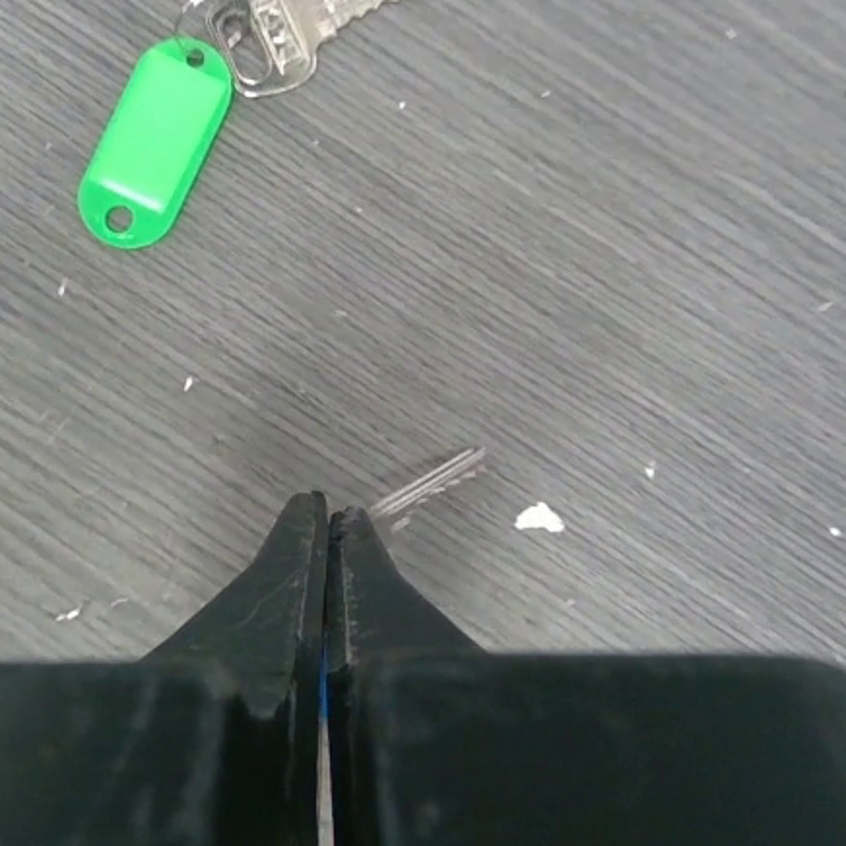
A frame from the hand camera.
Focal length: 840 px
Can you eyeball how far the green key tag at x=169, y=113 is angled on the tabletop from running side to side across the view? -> 66°
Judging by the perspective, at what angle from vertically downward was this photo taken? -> 8°
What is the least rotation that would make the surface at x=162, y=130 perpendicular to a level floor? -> 89°
